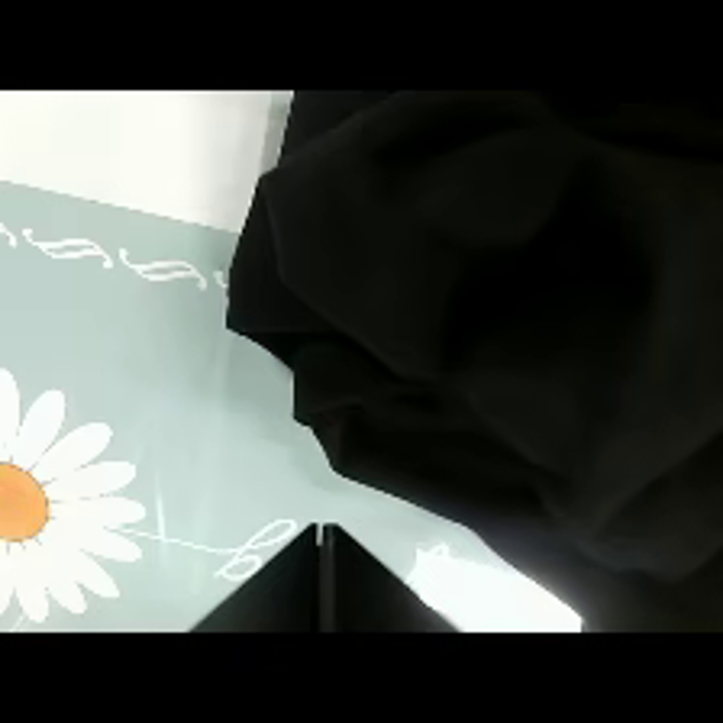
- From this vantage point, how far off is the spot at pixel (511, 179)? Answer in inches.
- 8.0 in.
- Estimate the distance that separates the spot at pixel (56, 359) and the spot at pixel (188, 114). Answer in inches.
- 4.4 in.
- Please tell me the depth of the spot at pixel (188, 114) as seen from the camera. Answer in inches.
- 10.3 in.
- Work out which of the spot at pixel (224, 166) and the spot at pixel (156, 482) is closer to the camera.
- The spot at pixel (224, 166).
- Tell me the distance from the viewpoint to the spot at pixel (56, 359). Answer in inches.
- 12.0 in.
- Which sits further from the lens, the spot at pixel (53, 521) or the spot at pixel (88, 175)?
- The spot at pixel (53, 521).
